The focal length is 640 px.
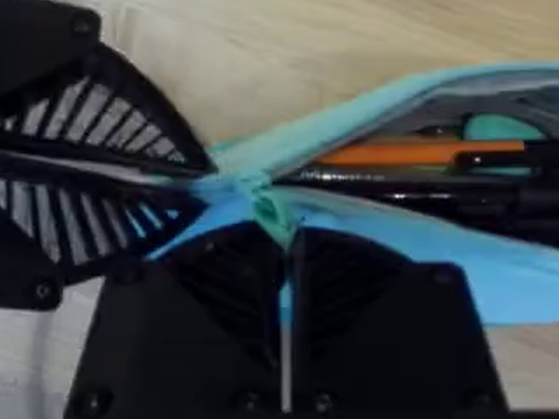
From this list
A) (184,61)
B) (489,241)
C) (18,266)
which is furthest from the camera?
(184,61)

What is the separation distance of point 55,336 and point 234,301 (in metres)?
0.166

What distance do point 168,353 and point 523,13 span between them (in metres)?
0.271

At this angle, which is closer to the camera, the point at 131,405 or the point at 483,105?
the point at 131,405

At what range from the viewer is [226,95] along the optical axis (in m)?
0.310

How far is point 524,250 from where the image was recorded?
0.213 meters

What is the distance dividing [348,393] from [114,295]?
65mm

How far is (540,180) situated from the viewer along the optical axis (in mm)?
282

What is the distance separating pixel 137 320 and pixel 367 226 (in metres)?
0.088

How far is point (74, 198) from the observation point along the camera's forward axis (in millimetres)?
198

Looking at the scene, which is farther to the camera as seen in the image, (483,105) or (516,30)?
(516,30)

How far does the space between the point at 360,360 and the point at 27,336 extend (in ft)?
0.684

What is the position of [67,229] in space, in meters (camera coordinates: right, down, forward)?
(-0.066, 0.006, 0.200)

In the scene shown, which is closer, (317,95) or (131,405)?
(131,405)

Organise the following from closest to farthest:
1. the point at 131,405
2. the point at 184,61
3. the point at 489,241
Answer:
the point at 131,405
the point at 489,241
the point at 184,61

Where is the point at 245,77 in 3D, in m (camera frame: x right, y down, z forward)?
(-0.017, -0.065, 0.311)

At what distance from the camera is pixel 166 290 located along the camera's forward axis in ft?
0.534

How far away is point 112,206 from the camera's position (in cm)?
20.5

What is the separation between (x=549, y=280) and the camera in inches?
8.58

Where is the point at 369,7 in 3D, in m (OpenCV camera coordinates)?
(0.045, -0.102, 0.319)

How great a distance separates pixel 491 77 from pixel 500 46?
11.6cm

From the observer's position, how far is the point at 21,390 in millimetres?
296

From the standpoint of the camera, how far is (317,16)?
1.037 feet
